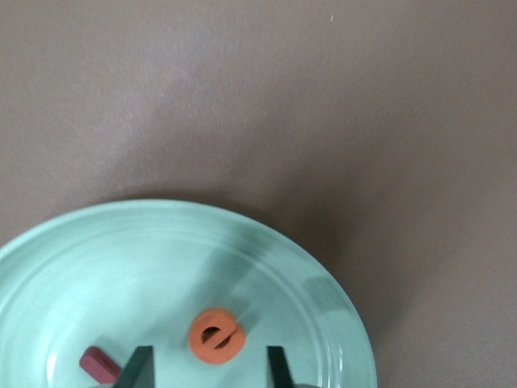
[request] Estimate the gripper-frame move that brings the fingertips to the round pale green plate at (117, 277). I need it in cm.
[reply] left by 4.2, up by 3.7 and forward by 0.9
